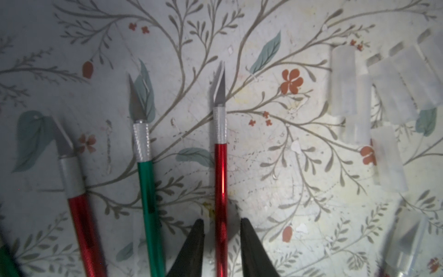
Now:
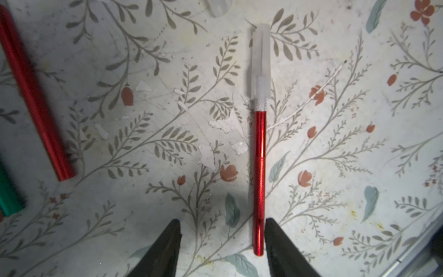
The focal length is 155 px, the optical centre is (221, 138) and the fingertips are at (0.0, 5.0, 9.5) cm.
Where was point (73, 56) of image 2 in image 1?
[256, 190]
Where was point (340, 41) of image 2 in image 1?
out of view
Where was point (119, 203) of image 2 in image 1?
out of view
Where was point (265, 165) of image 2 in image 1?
out of view
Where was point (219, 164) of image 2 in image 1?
out of view
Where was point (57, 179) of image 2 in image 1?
out of view
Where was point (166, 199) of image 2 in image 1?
out of view
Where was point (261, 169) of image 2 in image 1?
out of view
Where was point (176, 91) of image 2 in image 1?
[327, 238]
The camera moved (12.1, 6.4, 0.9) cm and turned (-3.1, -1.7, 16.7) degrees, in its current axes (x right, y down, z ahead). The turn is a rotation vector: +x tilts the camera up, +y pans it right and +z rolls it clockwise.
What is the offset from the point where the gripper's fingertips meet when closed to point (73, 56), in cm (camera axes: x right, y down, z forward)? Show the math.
In image 1: (256, 190)
Lens distortion: small
Without the rotation = (256, 190) rotated by (3.1, 1.7, -16.7) degrees = (272, 169)
Disparity in x = 272 - 73 = 199 px
Pixels from centre = 272 - 221 = 51 px
Depth = (focal length * move right - pixels from centre * move ahead) / disparity = (155 * 12.1 - 51 * 0.9) / 199 = (1875.5 - 45.9) / 199 = 1829.6 / 199 = 9.2 cm
Right of the camera: about -8.8 cm
Down from the camera: about -4.5 cm
Offset = (right, down, depth) - fingertips = (-8.8, -4.5, 9.2) - (0.0, 5.0, 9.5) = (-8.8, -9.5, -0.3) cm
Would closing now pinch that exact spot? no
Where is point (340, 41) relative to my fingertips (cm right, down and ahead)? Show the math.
In image 1: out of view, so can't triangulate
Depth: about 10.9 cm
Right of the camera: about 8.4 cm
Down from the camera: about -6.4 cm
Offset = (right, down, depth) - fingertips = (8.4, -6.4, 10.9) - (0.0, 5.0, 9.5) = (8.4, -11.4, 1.4) cm
Would closing now pinch that exact spot? no
